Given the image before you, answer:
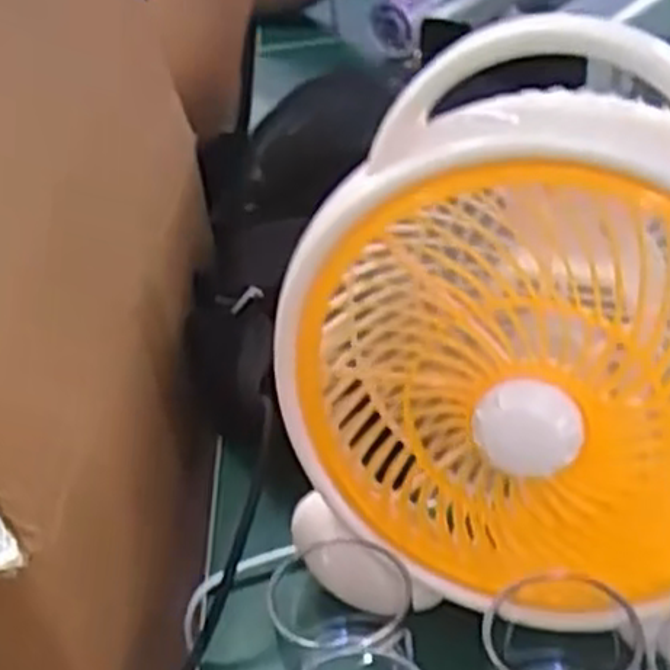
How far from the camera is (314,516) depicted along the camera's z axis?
456 millimetres

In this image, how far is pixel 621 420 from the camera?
366 millimetres

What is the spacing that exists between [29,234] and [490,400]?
1.357 ft

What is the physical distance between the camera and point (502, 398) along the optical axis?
359 mm

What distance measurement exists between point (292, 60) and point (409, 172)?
0.83 metres

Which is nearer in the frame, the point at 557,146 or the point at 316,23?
the point at 557,146

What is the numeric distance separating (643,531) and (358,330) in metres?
0.17

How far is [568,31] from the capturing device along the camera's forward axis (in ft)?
1.05

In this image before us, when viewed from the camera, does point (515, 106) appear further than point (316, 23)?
No

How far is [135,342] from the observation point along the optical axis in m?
0.58

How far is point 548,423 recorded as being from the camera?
0.35 metres

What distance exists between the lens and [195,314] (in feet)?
2.08

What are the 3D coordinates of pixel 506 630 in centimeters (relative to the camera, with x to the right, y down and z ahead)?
(7.4, 12.7, 43.1)

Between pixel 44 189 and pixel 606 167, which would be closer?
pixel 606 167

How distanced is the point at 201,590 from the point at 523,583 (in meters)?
0.16

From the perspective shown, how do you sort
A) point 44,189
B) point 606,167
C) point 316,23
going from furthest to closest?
point 316,23 → point 44,189 → point 606,167

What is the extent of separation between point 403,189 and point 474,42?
5.2 centimetres

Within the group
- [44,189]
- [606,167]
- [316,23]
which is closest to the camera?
[606,167]

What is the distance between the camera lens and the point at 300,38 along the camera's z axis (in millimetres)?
1202

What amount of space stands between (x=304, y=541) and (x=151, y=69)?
13.93 inches

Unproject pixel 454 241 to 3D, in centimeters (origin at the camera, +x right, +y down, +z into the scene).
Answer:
(5.7, -4.4, 49.1)

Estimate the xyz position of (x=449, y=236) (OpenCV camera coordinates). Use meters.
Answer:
(0.055, -0.046, 0.490)

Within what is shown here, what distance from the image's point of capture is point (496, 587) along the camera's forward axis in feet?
1.37
